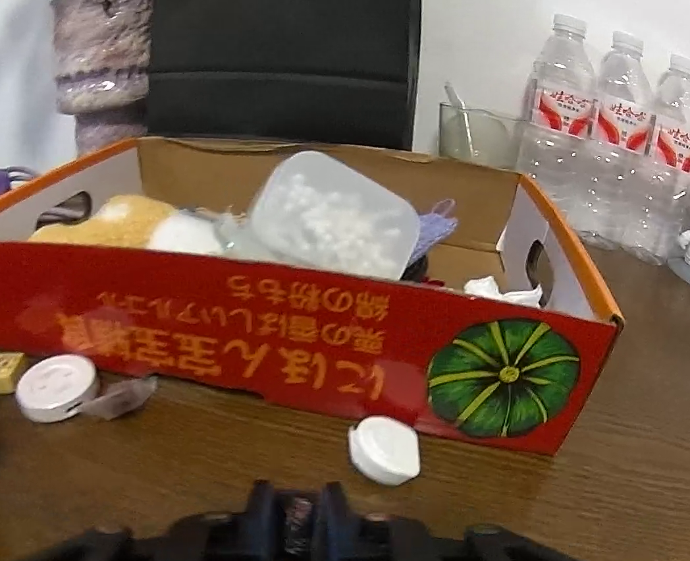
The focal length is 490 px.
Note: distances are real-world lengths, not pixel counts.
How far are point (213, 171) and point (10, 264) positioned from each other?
0.231m

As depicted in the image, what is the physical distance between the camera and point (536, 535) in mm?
159

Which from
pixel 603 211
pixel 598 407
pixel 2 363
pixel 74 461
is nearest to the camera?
pixel 74 461

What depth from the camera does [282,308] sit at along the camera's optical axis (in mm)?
183

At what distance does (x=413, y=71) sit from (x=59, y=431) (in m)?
0.384

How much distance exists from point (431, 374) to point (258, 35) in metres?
0.369

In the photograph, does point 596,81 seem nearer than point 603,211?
Yes

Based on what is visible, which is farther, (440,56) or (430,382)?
(440,56)

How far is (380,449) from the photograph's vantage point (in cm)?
17.6

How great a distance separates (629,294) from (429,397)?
0.947 ft

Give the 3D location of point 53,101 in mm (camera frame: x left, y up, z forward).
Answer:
(423, 295, 613)

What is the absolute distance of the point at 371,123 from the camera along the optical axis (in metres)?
0.419

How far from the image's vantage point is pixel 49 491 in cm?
15.3

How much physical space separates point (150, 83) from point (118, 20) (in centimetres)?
9.3

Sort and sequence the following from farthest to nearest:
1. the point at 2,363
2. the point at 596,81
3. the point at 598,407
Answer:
the point at 596,81 → the point at 598,407 → the point at 2,363

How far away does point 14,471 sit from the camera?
158 millimetres

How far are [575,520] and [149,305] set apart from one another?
198 mm

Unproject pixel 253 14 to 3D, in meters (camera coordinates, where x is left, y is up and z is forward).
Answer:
(0.077, 0.254, 0.407)

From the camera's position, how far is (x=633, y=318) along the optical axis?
338 millimetres

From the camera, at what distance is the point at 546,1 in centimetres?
42.9

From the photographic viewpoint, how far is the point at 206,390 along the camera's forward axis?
0.705 ft

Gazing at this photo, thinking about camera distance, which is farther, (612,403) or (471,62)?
(471,62)

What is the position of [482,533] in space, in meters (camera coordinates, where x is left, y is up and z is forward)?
(-0.027, -0.047, 0.082)
